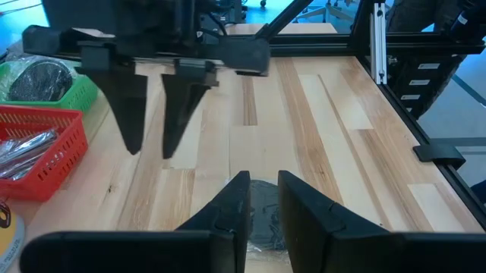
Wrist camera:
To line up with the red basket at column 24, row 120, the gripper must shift left.
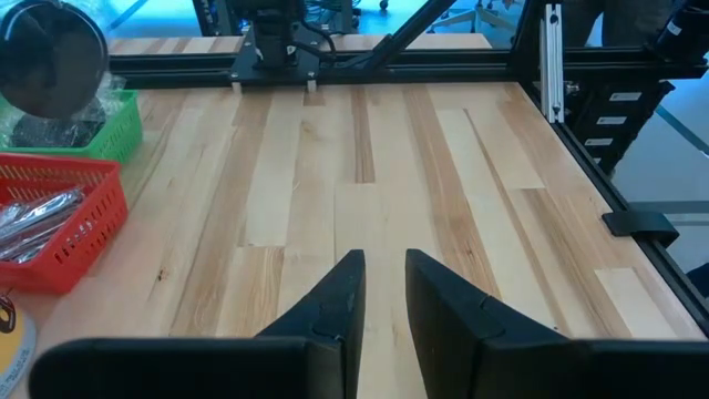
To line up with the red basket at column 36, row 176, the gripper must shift left.
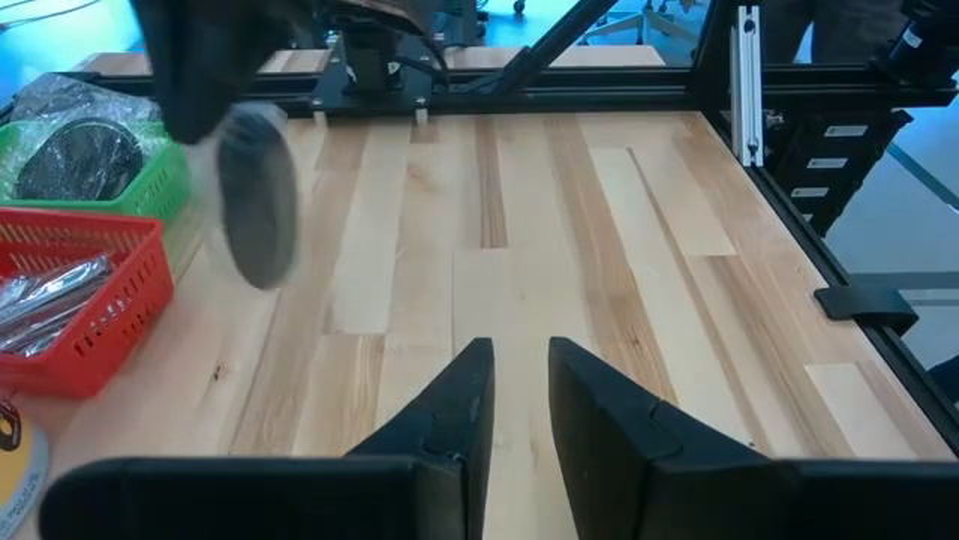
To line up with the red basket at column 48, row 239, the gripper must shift left.
